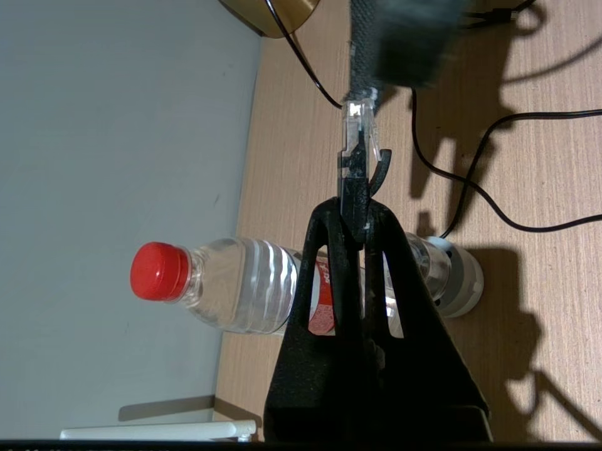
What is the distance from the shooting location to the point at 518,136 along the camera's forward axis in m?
0.318

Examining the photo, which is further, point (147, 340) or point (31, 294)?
point (147, 340)

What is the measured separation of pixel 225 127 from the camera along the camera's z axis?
559 mm

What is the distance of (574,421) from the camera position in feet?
0.824

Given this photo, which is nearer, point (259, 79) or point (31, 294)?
point (31, 294)

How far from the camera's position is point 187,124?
516 millimetres

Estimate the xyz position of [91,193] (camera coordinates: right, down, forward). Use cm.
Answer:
(-21.3, -3.3, 42.4)

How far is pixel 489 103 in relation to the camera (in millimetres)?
341

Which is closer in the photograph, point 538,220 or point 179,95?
point 538,220

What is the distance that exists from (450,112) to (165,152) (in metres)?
0.319

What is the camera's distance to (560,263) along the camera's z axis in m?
0.277

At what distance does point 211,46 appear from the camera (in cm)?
55.8

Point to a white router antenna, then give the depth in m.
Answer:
(165, 431), 0.380 m

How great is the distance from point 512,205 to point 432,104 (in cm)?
12.8

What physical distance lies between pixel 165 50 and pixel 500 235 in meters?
0.433

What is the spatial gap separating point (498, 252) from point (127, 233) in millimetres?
364

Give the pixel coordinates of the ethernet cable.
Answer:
(357, 124)

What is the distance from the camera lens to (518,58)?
13.14 inches

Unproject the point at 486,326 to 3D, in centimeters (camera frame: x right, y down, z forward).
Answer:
(13.9, 7.5, 30.1)
